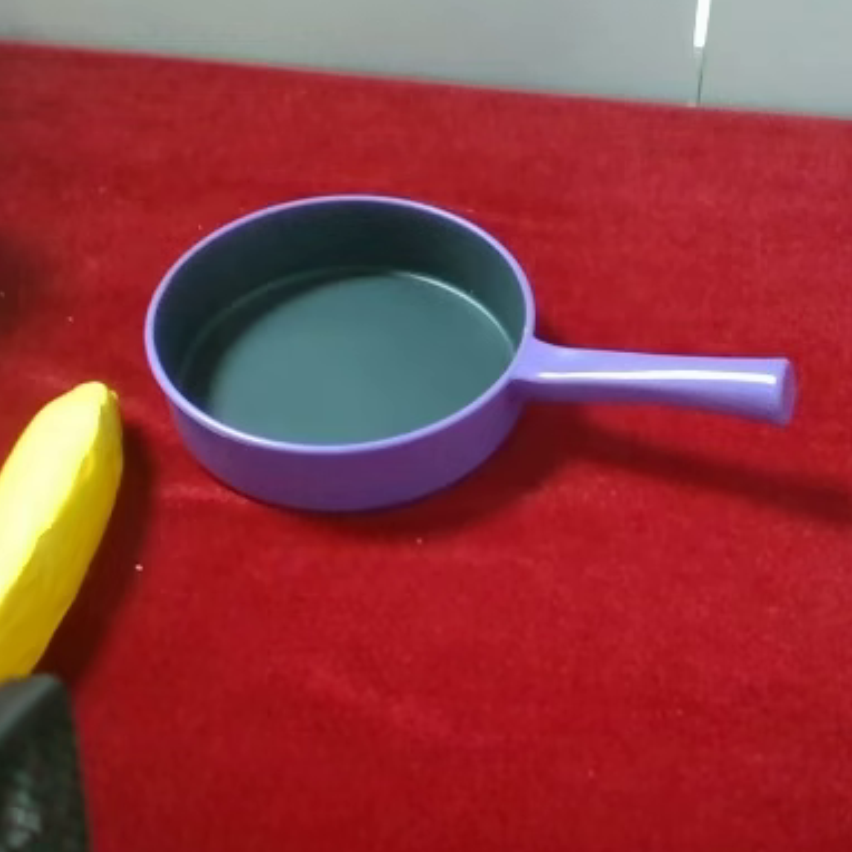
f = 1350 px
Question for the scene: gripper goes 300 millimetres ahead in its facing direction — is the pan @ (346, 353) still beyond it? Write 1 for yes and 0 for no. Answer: 1
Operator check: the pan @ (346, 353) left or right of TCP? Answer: Left.
